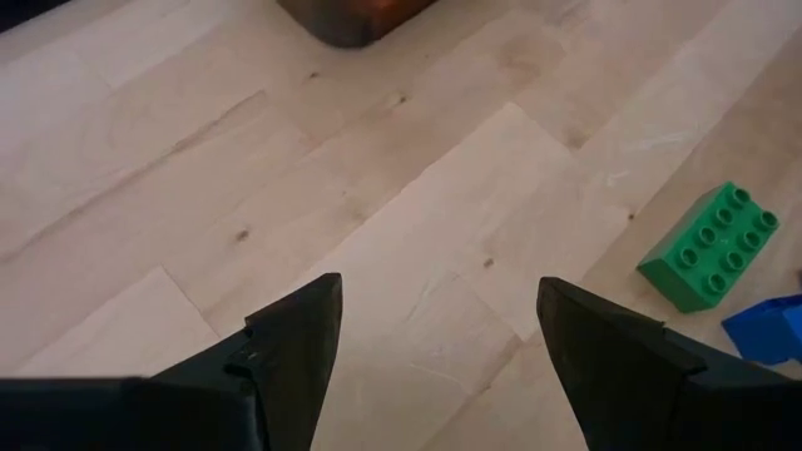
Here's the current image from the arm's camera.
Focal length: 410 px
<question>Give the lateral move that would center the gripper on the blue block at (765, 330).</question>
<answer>6.2 inches right</answer>
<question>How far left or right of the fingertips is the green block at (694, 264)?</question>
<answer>5.0 inches right</answer>
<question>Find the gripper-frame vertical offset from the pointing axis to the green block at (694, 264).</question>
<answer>1.0 inches down</answer>
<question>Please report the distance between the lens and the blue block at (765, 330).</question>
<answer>7.3 inches</answer>
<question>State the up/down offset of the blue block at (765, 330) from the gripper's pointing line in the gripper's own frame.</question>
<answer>2.0 inches down</answer>
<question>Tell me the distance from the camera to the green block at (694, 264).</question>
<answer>7.4 inches</answer>
